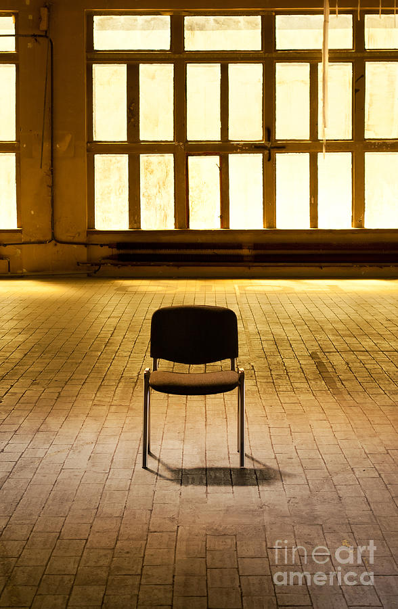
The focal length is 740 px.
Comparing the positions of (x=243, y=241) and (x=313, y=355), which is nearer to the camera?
(x=313, y=355)

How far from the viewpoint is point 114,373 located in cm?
693

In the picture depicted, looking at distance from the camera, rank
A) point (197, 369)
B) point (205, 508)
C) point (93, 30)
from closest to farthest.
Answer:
point (205, 508) < point (197, 369) < point (93, 30)

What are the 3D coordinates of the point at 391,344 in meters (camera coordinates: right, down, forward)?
(2.14, 0.44, 8.23)

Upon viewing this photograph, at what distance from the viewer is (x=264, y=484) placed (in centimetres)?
418

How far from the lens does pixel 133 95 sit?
14.4 meters

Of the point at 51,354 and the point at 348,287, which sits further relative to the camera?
the point at 348,287

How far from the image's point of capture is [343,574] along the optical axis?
10.4 feet

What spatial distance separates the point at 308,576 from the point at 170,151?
12166 mm

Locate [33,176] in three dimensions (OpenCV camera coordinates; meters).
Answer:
(-3.20, -2.47, 14.34)

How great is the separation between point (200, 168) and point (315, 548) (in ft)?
38.9

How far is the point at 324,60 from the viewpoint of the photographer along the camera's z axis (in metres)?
9.16

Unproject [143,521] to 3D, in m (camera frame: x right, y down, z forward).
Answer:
(-0.28, 1.08, 3.70)

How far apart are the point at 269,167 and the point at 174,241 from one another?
7.76 feet

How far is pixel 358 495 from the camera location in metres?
4.01

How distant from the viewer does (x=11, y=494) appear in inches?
159

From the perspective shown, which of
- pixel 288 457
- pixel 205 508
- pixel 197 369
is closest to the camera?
pixel 205 508

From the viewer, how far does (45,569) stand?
3215mm

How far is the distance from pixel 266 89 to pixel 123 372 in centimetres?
906

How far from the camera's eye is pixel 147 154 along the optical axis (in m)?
14.6

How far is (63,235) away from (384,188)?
636 cm

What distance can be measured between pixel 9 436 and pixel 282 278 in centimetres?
1004

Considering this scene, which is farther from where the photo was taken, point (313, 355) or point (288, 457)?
point (313, 355)
